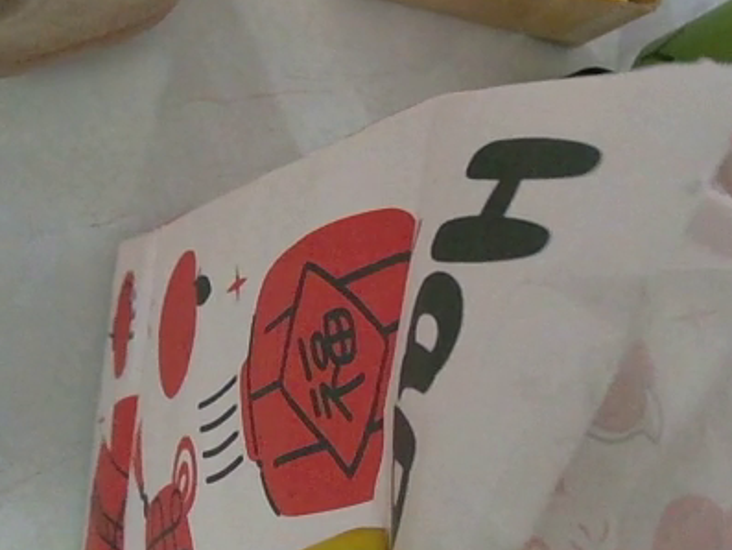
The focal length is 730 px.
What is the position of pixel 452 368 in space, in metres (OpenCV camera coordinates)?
(0.009, 0.009, 0.071)

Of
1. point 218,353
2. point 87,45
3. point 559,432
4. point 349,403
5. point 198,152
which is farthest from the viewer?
point 198,152

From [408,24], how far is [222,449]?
259 mm

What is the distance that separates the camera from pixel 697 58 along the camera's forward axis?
1.138 feet

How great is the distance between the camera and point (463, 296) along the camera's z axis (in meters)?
0.073

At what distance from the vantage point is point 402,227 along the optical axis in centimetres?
10.9

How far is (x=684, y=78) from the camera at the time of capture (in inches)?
2.53

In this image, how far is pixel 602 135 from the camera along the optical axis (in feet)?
0.228

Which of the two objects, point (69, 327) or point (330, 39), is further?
point (330, 39)

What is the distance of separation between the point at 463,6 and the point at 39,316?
0.233 meters

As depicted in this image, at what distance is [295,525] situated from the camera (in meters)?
0.113

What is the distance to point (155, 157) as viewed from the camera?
0.295 metres

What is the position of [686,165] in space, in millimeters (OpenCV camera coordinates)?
(27, -9, 60)

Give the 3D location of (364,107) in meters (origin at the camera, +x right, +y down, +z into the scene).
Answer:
(-0.001, -0.077, 0.336)

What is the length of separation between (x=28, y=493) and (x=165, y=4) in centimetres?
18.4

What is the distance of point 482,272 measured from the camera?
7.3 centimetres

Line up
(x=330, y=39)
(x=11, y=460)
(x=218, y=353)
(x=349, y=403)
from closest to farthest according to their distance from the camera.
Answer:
(x=349, y=403), (x=218, y=353), (x=11, y=460), (x=330, y=39)

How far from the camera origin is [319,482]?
111 mm

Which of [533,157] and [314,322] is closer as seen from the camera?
[533,157]

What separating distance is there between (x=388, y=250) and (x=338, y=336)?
1.7cm

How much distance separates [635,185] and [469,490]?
0.031m

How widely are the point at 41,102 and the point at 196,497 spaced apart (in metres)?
0.190
